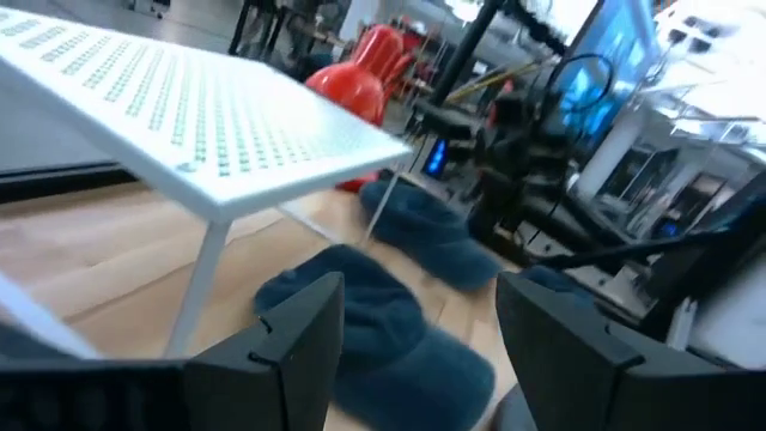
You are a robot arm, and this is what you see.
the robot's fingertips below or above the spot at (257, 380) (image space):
above
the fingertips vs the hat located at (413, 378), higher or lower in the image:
higher
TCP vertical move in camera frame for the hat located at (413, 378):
down
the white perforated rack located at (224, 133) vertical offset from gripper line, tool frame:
26 millimetres up
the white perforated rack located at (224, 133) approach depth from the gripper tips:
129 millimetres
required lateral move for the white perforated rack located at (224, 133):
left
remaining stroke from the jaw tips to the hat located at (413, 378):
136 millimetres
